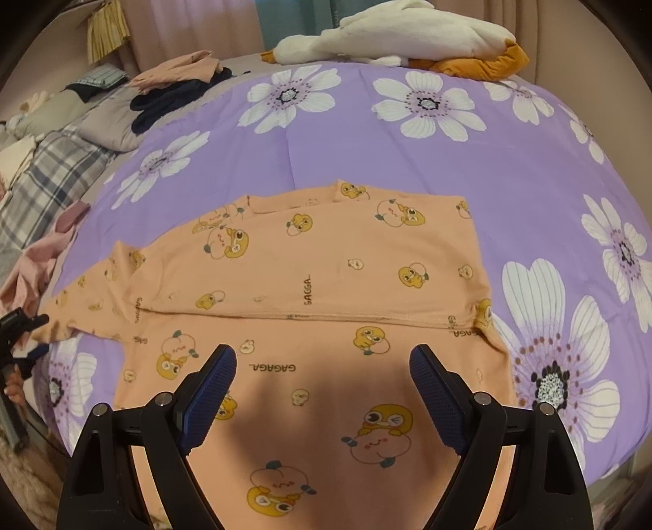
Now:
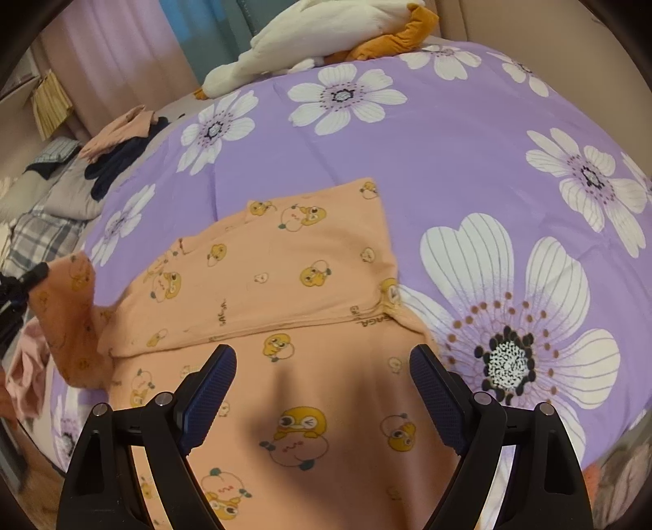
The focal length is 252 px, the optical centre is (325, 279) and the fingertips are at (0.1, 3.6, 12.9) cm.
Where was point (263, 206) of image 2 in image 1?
[355, 190]
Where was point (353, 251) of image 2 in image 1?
[451, 264]
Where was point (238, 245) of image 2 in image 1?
[327, 222]
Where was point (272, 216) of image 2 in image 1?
[366, 203]
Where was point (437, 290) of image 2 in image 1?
[511, 318]
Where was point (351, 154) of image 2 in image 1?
[439, 166]
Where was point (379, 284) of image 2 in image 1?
[476, 302]
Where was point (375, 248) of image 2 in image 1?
[473, 268]
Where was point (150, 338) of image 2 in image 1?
[200, 298]
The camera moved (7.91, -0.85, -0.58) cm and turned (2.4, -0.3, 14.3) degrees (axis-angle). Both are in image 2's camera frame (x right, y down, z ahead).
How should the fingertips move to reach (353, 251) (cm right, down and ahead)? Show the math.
In image 1: (451, 264)
Lens distortion: too large to triangulate
Estimated depth ≈ 20.2 cm
Right of the camera = (x - centre x) * depth / focal length = (353 - 325) * 20.2 / 252 = 2.2 cm
Down from the camera = (y - centre y) * depth / focal length = (251 - 279) * 20.2 / 252 = -2.2 cm
Offset = (right, down, depth) - fingertips = (2.2, -2.2, 20.2) - (0.1, 3.6, 12.9) = (2.1, -5.8, 7.3) cm
Between the fingers? no
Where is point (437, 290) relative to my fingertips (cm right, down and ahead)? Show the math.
In image 1: (511, 318)
Lens distortion: too large to triangulate
Estimated depth ≈ 17.1 cm
Right of the camera ≈ 8.2 cm
Down from the camera ≈ 0.8 cm
Offset = (right, down, depth) - fingertips = (8.2, 0.8, 17.1) - (0.1, 3.6, 12.9) = (8.1, -2.8, 4.2) cm
Between the fingers? no
